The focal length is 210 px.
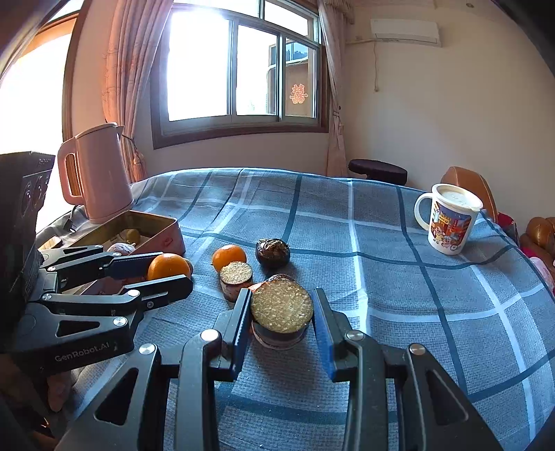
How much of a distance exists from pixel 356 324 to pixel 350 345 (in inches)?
4.79

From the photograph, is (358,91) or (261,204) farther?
(358,91)

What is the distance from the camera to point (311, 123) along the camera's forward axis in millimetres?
1991

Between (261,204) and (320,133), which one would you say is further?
(320,133)

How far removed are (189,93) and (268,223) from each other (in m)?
1.31

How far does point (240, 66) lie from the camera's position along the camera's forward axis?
122.9cm

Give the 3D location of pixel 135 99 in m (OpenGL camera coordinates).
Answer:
(-0.719, 0.692, -0.702)

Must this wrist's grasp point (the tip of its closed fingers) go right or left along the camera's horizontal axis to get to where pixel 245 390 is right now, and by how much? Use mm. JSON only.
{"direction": "left", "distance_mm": 27}

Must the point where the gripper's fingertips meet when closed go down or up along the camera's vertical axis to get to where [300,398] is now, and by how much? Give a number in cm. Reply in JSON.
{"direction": "down", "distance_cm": 8.0}

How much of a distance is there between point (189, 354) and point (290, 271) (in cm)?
19.6

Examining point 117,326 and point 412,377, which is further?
point 117,326

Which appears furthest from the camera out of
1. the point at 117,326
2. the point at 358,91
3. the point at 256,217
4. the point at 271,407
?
the point at 358,91

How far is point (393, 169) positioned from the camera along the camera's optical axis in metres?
1.77

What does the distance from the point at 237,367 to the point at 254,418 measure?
84mm

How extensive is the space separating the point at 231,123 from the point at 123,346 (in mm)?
1604

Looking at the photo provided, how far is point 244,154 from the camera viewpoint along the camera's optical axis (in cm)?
150.8

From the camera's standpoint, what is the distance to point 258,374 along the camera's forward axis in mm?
142

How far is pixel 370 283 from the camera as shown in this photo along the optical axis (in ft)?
0.74

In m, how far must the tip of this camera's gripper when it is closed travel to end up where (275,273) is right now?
0.12

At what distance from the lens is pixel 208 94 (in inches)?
46.33

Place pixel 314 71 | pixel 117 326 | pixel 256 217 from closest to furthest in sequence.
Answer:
pixel 117 326 → pixel 256 217 → pixel 314 71

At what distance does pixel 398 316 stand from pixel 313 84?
2.40 meters

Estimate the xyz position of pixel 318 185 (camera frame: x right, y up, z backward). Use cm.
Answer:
(7.7, 10.5, -40.6)

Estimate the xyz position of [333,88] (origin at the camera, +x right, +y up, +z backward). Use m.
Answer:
(0.575, 1.617, -1.829)

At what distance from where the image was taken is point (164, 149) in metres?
1.05

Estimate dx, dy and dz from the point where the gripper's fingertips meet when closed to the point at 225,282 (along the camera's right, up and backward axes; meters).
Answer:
(-0.053, -0.005, -0.069)

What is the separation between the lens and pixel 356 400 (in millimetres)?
47
